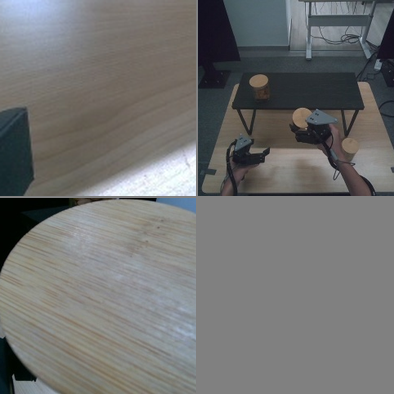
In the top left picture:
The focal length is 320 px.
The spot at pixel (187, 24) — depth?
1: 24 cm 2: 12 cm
1
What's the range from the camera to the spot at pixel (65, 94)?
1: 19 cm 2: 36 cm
1
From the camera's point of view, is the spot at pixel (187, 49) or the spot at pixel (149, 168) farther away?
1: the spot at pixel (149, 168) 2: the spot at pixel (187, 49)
2
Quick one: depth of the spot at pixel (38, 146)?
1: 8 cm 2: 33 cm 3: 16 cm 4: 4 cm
3
